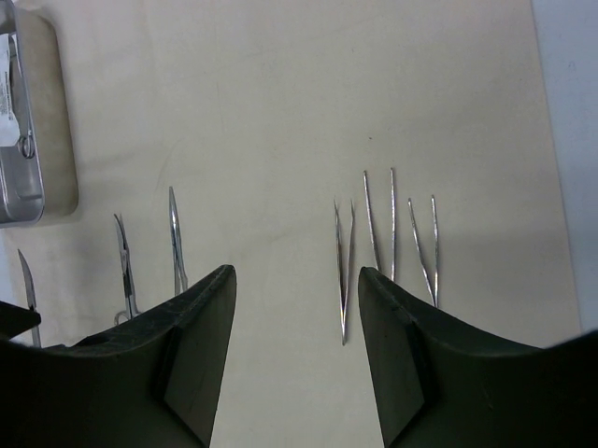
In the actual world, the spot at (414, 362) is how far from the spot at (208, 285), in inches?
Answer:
They're about 2.7 in apart.
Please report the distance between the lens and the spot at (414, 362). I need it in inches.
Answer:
About 3.0 in.
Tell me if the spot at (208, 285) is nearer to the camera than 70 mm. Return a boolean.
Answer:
False
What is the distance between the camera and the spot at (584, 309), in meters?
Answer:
0.232 m.
